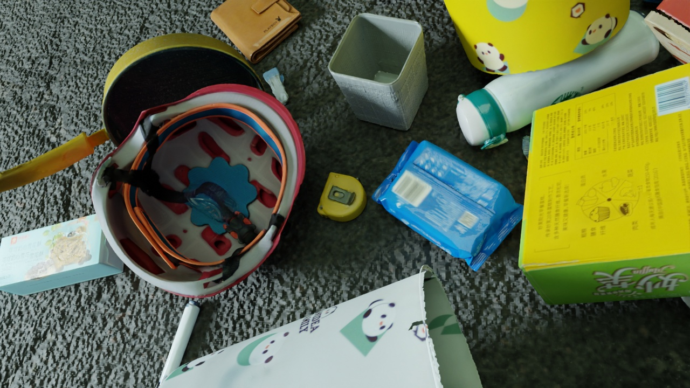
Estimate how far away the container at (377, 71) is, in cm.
61.0
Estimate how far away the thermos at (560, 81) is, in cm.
57.2
